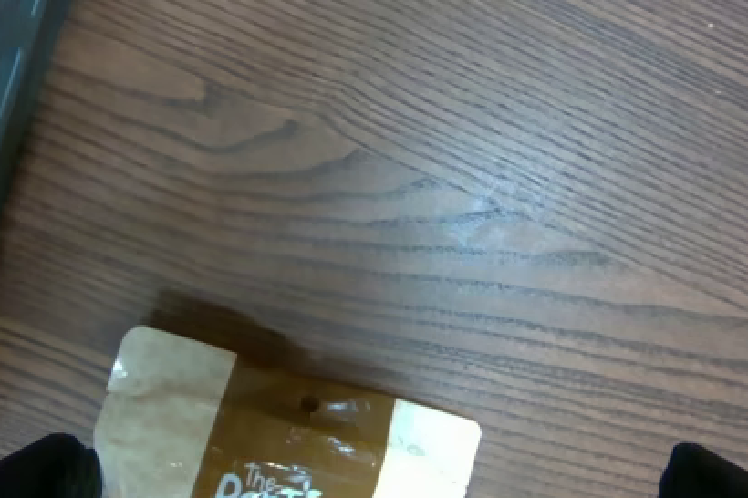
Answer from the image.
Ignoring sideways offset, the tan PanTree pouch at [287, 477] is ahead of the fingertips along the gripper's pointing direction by 3.8 in.
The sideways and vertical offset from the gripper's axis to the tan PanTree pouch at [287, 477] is 1.3 in left and 4.0 in down.
